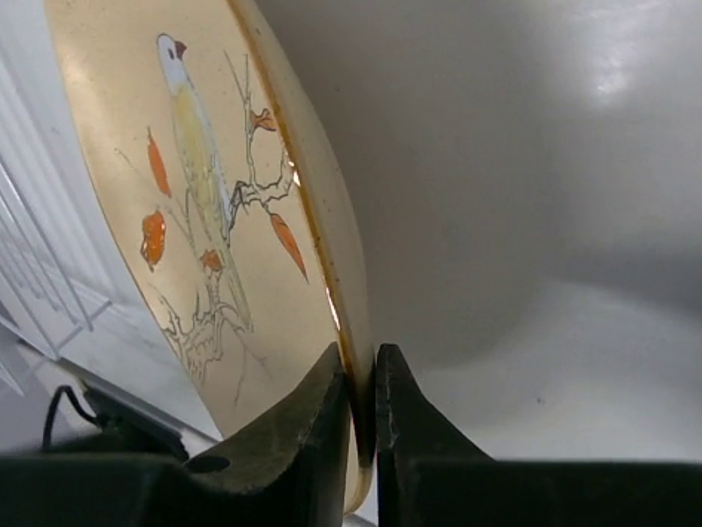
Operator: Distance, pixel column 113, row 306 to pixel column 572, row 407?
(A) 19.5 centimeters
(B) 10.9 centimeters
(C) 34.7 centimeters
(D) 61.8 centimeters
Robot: (C) 34.7 centimeters
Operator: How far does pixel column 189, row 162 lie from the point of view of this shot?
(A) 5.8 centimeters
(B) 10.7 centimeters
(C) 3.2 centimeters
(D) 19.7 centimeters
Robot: (D) 19.7 centimeters
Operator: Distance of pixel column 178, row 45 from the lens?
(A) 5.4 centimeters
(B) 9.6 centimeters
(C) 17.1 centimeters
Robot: (C) 17.1 centimeters
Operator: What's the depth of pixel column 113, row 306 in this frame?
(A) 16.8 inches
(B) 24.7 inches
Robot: (A) 16.8 inches
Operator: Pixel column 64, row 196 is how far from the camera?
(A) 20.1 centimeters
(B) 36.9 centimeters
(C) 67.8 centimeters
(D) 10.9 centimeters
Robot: (B) 36.9 centimeters
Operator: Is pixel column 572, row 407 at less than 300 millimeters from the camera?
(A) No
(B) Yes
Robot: (B) Yes
